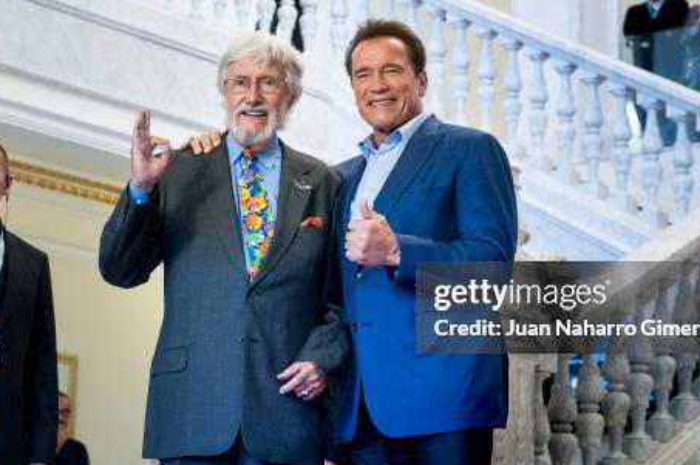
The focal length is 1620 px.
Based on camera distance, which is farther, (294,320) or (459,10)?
(459,10)

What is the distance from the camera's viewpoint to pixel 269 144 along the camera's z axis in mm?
3207

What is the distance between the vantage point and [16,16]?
625 cm

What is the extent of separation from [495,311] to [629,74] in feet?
16.6

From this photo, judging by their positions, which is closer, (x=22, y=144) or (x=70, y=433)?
(x=22, y=144)

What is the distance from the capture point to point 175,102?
6901 mm

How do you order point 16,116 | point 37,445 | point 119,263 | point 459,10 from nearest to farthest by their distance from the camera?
1. point 119,263
2. point 37,445
3. point 16,116
4. point 459,10

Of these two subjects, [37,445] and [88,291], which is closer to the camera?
[37,445]

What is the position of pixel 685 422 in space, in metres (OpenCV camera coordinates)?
(1.12, 0.63, 5.45)

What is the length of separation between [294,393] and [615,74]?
17.4 ft

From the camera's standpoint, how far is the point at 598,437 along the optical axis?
16.2ft

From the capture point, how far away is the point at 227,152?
126 inches

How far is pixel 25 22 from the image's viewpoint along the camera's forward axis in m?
6.28

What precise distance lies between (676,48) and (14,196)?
3807 mm

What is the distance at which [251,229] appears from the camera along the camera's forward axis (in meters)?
3.15

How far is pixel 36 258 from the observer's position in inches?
173

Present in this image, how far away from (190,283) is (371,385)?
1.29ft

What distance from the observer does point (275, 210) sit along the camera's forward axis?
3168 mm

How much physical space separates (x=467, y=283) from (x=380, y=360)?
220 millimetres

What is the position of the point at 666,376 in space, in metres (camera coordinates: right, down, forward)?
(1.04, 0.47, 5.35)

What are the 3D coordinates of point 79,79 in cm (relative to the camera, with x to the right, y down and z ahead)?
(-108, -61, 645)

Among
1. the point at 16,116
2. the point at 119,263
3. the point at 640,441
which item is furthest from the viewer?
the point at 16,116

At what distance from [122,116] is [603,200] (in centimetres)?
250
